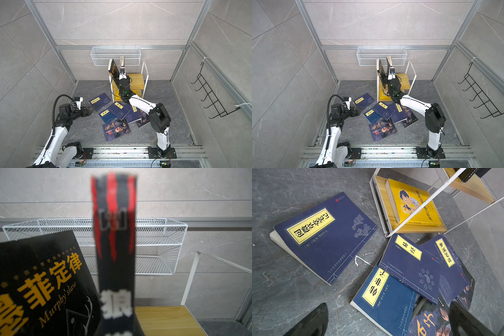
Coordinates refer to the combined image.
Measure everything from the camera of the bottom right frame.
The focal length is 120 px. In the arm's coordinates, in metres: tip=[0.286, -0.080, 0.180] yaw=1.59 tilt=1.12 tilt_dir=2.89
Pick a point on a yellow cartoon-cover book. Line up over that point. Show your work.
Yellow cartoon-cover book: at (415, 202)
Going straight down, the gripper lands at: (342, 321)
Offset right in the picture ≈ 0.170 m
Offset up in the picture ≈ 0.333 m
Picture right, in the arm's axes = (cos(yaw), sin(yaw)) = (cos(1.59), sin(1.59)) = (-0.019, 1.000)
Picture up, in the arm's axes = (-sin(yaw), cos(yaw)) = (-1.000, -0.019)
Move = offset right * picture right + offset up * picture up = 0.170 * (-0.019, 1.000) + 0.333 * (-1.000, -0.019) = (-0.336, 0.164) m
Goal = tip + move = (0.286, -0.080) + (-0.336, 0.164) = (-0.050, 0.084) m
Distance to move = sqrt((-0.336)^2 + 0.164^2) = 0.374 m
Lined up to begin with (within 0.02 m)? 0.374 >= 0.02, so no
